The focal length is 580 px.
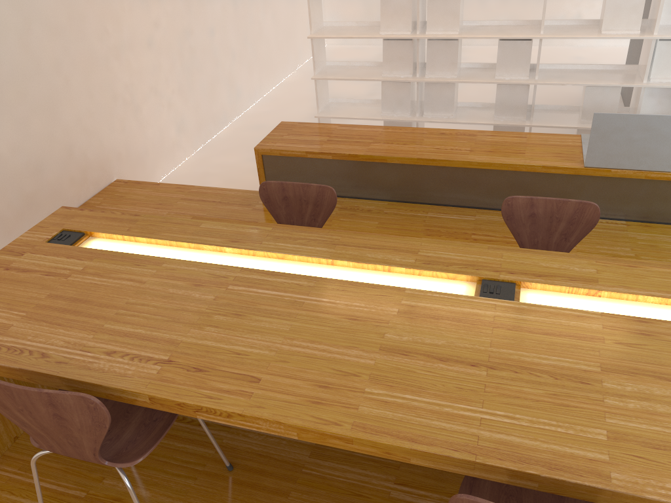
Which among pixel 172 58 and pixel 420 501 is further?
pixel 172 58

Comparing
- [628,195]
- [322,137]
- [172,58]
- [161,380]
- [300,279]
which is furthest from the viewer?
[172,58]

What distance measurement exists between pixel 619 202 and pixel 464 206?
36.2 inches

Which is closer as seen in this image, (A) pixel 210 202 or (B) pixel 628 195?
(B) pixel 628 195

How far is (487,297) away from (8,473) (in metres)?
1.64

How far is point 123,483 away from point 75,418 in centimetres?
69

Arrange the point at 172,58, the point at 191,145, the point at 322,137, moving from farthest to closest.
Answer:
the point at 191,145, the point at 172,58, the point at 322,137

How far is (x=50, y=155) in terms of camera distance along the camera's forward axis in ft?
12.9

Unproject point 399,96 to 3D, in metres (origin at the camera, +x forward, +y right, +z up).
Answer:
(4.80, 0.53, 1.28)

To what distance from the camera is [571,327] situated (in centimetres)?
141

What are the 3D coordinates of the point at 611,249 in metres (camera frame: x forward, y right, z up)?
(3.29, 1.56, 0.01)

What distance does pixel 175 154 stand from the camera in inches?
210

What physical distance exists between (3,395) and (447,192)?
2990mm

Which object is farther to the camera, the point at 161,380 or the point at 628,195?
the point at 628,195

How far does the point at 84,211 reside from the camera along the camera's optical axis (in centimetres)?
212

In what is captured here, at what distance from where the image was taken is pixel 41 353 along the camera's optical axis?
1469 millimetres

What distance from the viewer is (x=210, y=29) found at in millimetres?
5675

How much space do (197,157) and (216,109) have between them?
2.31ft

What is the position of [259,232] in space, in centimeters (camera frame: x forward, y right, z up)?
(190, -25, 6)

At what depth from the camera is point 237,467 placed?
1859mm

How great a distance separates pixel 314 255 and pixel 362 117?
10.9ft

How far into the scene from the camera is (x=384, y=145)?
392cm

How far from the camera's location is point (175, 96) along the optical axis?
5246mm
